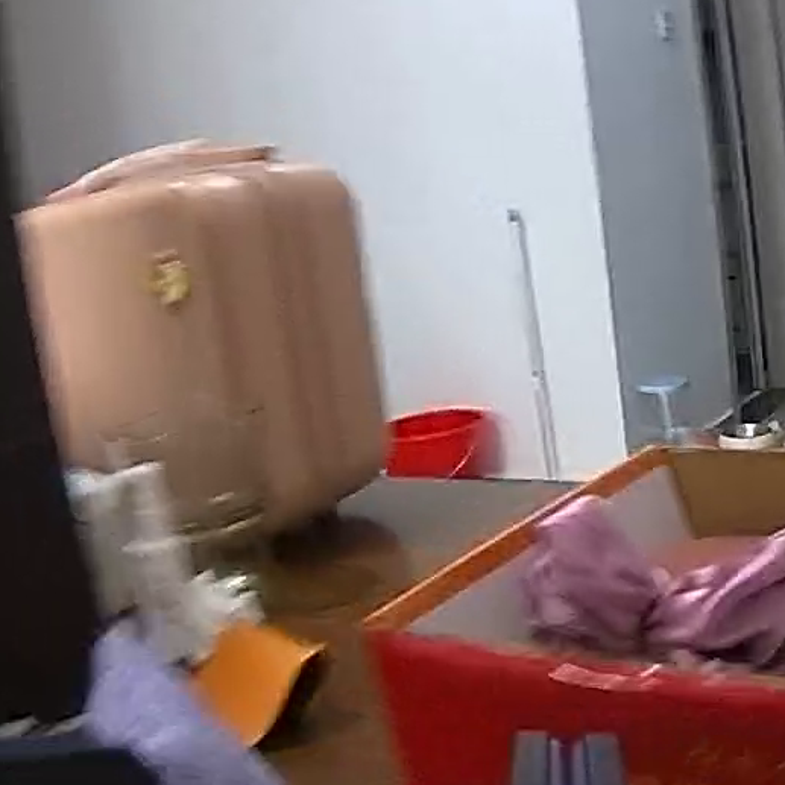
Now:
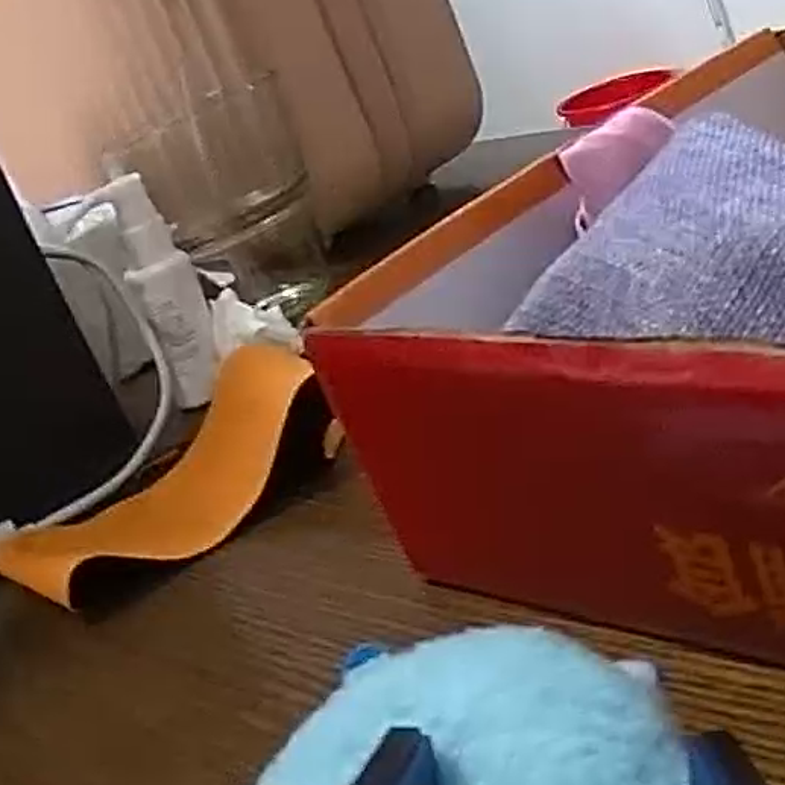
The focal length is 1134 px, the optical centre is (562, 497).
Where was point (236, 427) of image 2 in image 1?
[237, 683]
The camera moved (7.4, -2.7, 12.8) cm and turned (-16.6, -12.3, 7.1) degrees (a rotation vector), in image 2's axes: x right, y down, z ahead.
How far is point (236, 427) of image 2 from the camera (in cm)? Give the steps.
Same point in image 1: (237, 683)
Lens distortion: too large to triangulate
Depth ≈ 36.2 cm
